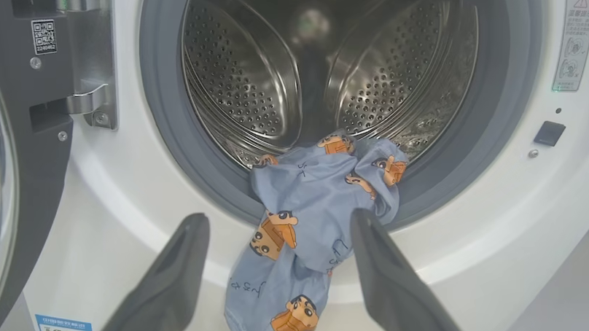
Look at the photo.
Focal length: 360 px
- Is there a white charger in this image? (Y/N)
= N
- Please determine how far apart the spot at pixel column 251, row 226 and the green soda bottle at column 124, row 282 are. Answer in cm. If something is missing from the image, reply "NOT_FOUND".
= NOT_FOUND
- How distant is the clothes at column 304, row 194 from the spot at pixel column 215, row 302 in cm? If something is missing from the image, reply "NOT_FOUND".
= 17.3
